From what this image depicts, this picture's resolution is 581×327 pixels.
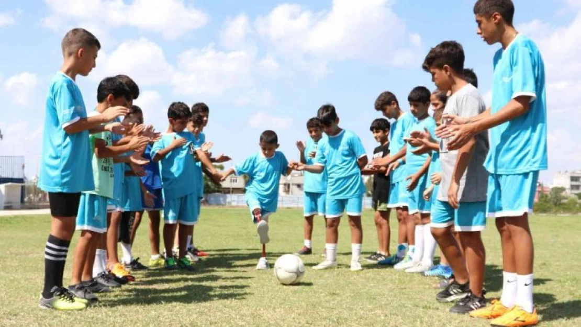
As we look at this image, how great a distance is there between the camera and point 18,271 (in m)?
6.79

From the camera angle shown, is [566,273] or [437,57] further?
[566,273]

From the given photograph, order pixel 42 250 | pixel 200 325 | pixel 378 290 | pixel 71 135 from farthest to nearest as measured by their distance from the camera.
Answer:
1. pixel 42 250
2. pixel 378 290
3. pixel 71 135
4. pixel 200 325

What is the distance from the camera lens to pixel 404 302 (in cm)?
482

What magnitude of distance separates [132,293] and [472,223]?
3.29 meters

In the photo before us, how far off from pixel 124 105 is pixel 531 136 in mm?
4035

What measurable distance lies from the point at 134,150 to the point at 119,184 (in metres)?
0.50

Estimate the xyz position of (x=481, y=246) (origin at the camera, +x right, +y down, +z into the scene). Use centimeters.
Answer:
(166, 72, 467)

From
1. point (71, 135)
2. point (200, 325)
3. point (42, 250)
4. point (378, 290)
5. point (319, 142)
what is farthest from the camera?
point (42, 250)

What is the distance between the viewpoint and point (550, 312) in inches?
171

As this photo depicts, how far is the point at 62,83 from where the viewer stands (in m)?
4.57

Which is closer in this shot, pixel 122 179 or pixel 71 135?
pixel 71 135

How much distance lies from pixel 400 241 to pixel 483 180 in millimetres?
4262

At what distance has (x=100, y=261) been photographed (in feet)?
19.4

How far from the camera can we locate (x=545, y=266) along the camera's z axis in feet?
25.5

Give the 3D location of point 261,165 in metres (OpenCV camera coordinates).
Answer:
(-0.44, 0.03, 8.13)

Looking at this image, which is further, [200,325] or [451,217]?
[451,217]

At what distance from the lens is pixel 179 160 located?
25.1ft

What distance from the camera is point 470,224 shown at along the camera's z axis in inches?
182

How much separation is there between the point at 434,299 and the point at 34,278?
176 inches

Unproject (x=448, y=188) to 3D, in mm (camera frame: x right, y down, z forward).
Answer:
(1397, 222, 4773)

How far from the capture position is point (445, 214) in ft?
16.4

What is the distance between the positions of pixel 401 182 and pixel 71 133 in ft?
17.2
